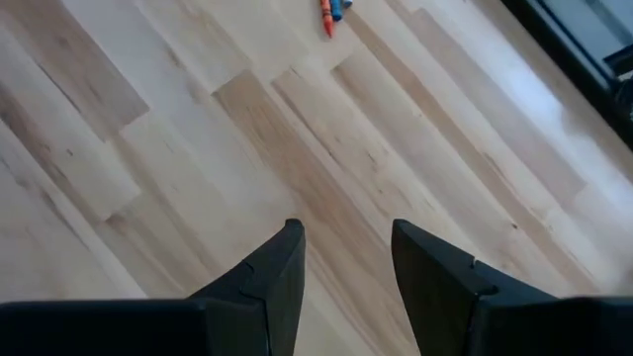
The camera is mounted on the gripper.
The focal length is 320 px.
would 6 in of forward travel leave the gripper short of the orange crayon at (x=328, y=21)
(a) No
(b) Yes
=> b
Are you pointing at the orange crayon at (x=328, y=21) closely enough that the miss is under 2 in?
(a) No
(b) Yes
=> a
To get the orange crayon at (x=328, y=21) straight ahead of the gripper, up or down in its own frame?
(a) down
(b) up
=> b
